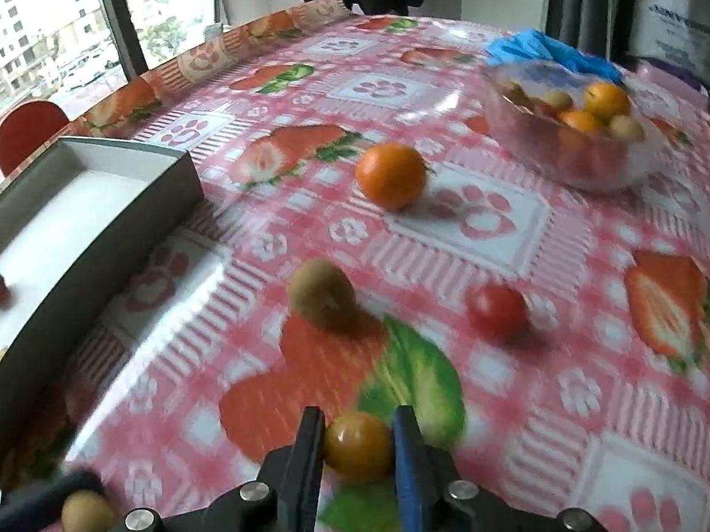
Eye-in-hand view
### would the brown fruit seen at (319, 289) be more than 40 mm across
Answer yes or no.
No.

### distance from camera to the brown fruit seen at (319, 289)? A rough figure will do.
About 140 mm.

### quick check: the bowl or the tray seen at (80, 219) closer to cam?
The bowl.

